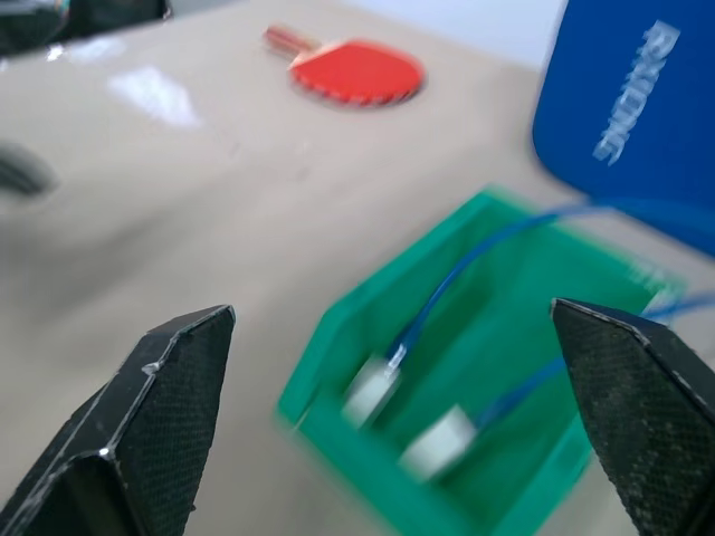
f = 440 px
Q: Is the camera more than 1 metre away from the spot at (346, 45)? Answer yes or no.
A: No
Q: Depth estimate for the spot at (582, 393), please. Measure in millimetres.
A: 89 millimetres
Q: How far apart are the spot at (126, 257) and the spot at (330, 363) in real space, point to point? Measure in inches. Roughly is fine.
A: 8 inches
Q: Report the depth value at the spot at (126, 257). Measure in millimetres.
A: 319 millimetres
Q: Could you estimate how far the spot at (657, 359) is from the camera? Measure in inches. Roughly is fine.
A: 3 inches
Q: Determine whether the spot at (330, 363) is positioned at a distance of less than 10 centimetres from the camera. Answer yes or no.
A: No
